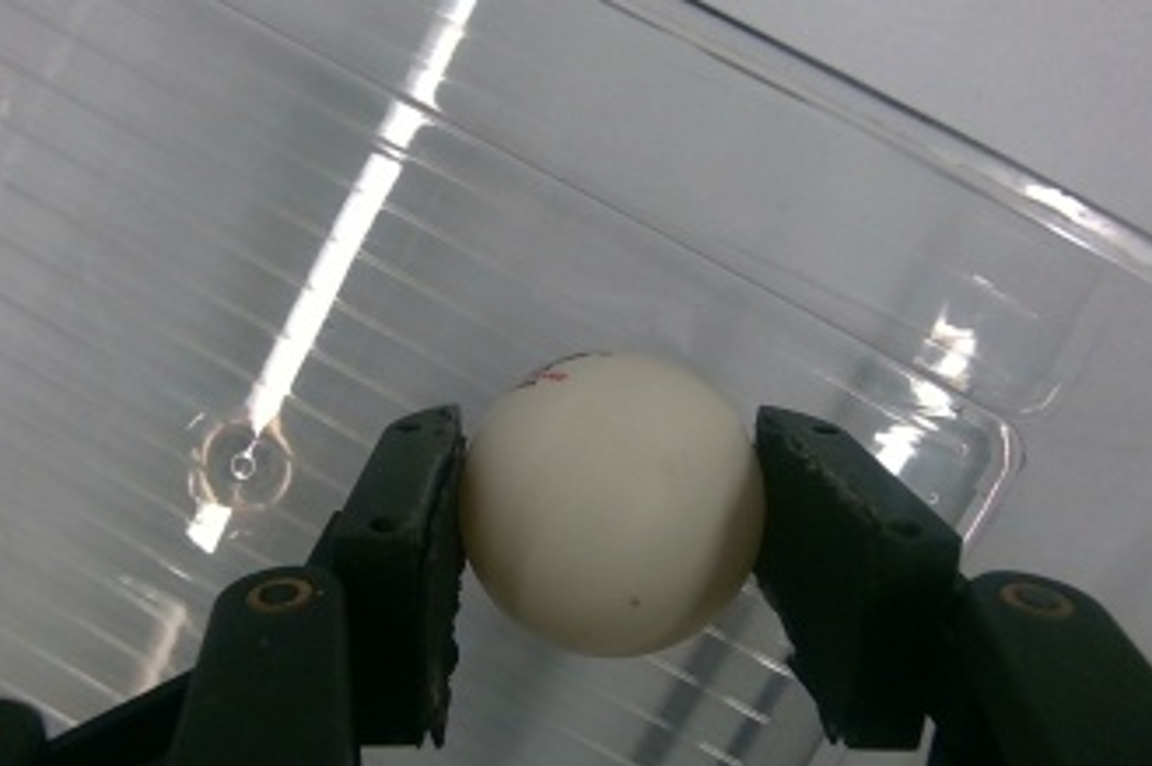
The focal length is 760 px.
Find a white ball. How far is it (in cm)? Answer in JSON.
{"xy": [611, 487], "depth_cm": 8.0}
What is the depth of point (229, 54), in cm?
14.9
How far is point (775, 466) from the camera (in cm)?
9.2
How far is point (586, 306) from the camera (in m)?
0.148
